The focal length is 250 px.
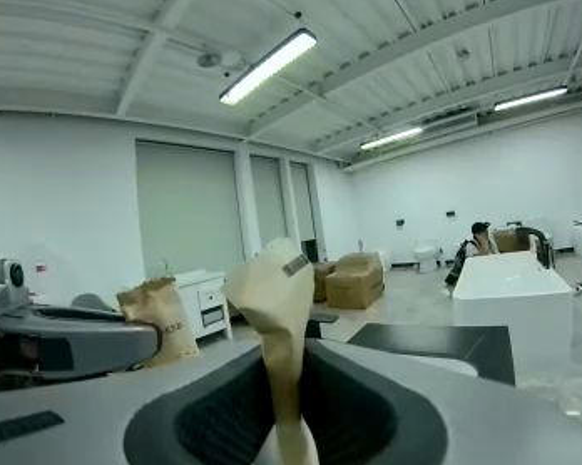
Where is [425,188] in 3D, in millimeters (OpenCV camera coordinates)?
(2875, -918, 4968)

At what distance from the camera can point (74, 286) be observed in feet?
7.515

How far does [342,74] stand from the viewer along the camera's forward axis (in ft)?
8.974

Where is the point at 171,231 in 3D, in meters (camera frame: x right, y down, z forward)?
(-1.654, 0.002, 3.309)

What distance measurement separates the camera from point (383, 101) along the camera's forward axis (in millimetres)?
3684

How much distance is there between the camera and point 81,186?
95.48 inches

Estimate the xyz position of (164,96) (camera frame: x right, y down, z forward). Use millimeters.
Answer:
(-1605, -1707, 2736)

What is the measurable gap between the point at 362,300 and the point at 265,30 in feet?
11.406

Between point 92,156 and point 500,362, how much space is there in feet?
12.365

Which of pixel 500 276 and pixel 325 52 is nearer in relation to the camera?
pixel 500 276

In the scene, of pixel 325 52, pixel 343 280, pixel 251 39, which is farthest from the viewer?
pixel 343 280

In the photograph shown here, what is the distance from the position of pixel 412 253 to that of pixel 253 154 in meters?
3.997

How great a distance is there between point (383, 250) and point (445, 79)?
3814 millimetres

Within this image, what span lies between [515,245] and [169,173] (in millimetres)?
5546

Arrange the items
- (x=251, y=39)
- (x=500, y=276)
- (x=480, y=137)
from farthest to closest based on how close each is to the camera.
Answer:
(x=480, y=137)
(x=251, y=39)
(x=500, y=276)

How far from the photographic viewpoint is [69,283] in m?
2.255

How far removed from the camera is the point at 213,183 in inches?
151.69

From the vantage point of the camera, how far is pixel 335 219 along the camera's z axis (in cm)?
551.1

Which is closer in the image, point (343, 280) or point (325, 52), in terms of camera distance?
point (325, 52)

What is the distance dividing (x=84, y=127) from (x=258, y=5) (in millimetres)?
2499

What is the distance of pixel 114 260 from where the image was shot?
265.1 centimetres

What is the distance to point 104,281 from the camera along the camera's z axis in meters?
2.544

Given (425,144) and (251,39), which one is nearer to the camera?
(251,39)
